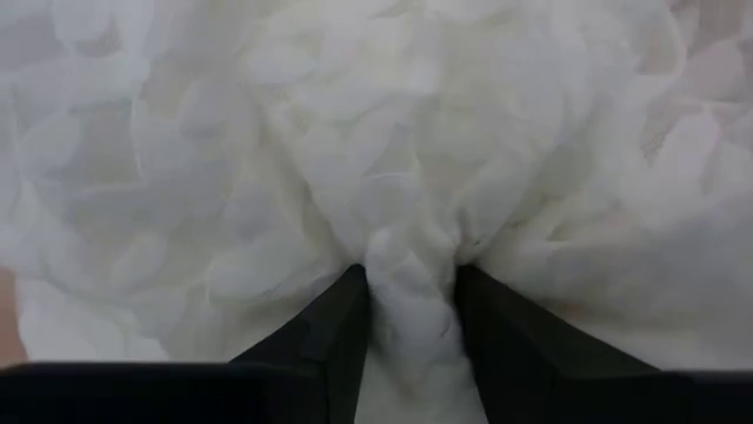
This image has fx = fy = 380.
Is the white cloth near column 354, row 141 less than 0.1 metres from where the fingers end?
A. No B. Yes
B
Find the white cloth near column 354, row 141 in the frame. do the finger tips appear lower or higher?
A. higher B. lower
B
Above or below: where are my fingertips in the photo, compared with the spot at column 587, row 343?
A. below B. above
B
